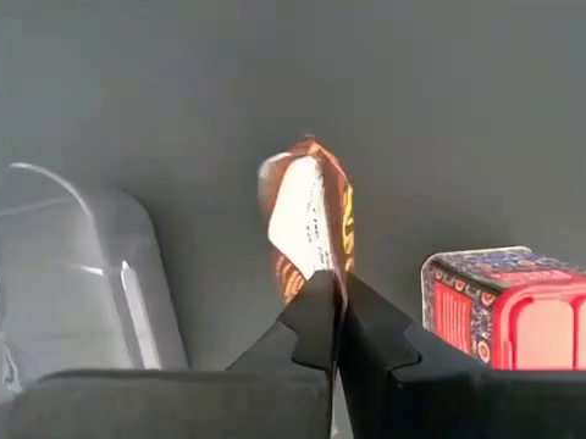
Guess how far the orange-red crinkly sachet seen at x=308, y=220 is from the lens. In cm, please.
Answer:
Approx. 12.6 centimeters.
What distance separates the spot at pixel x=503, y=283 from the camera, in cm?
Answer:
Approx. 14.8 centimeters.
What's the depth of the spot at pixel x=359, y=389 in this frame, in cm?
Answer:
Approx. 8.0 centimeters.
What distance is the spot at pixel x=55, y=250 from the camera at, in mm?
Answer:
Approx. 209 millimeters.
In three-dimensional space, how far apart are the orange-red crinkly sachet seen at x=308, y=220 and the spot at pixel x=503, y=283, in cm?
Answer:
Approx. 8.2 centimeters.
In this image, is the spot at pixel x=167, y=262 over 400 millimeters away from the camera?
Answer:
No.
